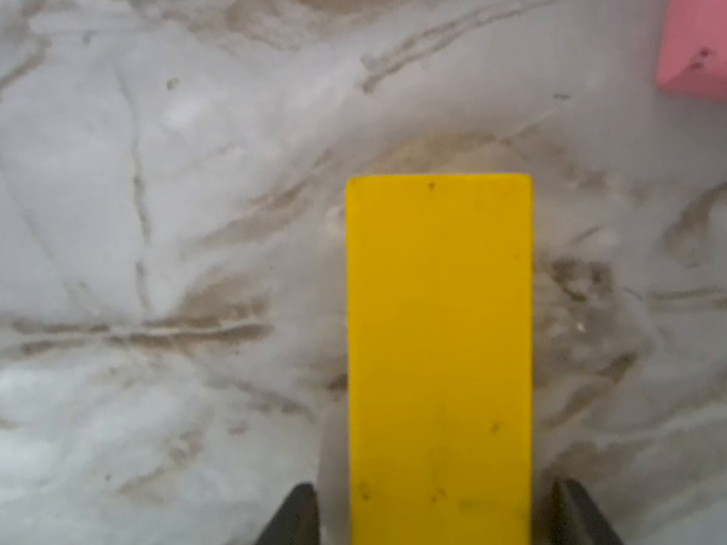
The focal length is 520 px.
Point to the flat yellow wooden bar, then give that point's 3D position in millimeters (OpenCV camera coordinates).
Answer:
[438,331], at (12, 8, 82)

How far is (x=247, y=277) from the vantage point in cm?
10.5

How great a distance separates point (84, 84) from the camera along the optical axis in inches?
4.22

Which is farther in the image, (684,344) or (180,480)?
(180,480)

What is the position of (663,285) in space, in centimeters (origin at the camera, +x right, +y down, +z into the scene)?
(5.4, 0.2, 8.7)

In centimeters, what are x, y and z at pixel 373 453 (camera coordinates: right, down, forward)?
(0.2, 2.7, 8.8)

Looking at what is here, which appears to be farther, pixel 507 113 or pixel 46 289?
pixel 46 289

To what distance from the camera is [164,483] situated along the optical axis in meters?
0.115

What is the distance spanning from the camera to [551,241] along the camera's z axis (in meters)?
0.091

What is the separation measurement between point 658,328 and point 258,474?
0.080m

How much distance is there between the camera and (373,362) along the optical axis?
85mm

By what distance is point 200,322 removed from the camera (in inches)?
4.28

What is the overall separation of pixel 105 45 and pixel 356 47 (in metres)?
0.049

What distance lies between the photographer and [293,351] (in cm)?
10.5

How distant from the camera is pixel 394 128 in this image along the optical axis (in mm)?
94

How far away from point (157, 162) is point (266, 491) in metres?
0.063

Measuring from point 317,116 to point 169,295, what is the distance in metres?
0.044
